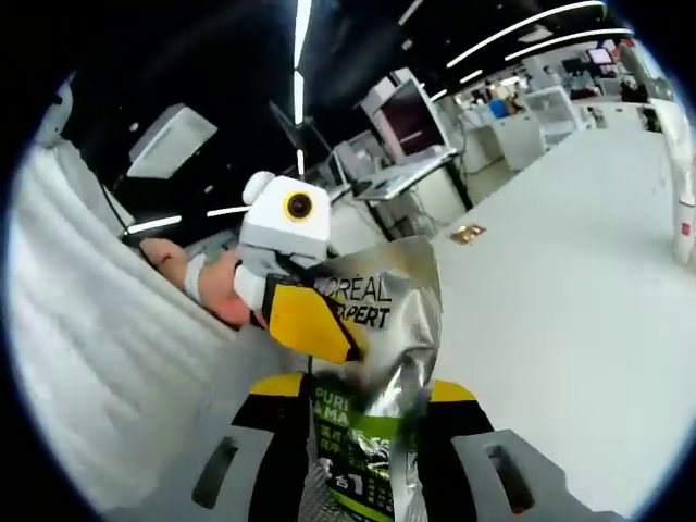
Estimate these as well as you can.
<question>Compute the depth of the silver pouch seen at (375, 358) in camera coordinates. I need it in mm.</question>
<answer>around 81 mm</answer>
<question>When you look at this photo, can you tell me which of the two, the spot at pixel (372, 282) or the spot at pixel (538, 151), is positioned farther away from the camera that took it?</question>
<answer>the spot at pixel (538, 151)</answer>
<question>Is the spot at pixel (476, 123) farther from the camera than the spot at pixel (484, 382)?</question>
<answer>yes</answer>
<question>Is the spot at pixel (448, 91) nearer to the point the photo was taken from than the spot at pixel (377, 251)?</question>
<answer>no</answer>
